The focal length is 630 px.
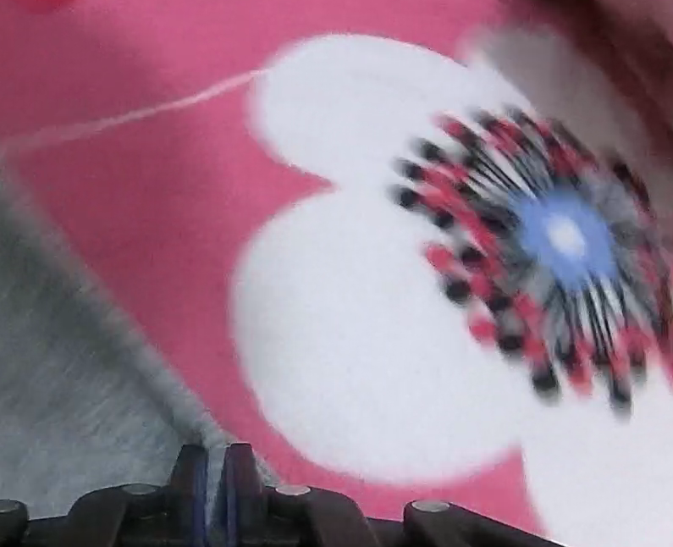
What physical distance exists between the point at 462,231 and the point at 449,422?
69mm

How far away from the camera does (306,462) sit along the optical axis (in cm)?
15.9

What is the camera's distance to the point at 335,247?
0.649 feet

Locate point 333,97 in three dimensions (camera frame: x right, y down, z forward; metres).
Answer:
(0.000, -0.067, 0.237)

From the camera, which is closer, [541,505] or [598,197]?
[541,505]

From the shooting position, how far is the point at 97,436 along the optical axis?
14.6 centimetres

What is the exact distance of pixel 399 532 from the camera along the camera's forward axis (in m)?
0.089

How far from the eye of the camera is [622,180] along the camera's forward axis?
253mm

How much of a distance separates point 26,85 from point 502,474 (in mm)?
209

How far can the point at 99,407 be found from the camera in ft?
0.492

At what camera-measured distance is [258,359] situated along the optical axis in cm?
17.1

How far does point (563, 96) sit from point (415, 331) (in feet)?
0.511

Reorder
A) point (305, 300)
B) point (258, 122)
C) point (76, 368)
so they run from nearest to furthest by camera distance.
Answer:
point (76, 368) → point (305, 300) → point (258, 122)

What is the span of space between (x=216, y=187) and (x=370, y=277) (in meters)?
0.057

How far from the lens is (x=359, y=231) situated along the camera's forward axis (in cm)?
20.4

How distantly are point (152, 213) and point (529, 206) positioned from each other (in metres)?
0.136

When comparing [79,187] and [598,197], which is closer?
[79,187]

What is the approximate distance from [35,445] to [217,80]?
5.89 inches

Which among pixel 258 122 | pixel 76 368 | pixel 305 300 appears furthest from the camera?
pixel 258 122

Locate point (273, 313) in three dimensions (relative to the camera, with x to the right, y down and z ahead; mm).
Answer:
(-18, 11, 180)

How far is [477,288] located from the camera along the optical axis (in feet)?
0.667

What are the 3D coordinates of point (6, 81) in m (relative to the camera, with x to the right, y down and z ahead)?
(-0.120, -0.075, 0.205)

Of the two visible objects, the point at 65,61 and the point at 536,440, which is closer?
the point at 536,440
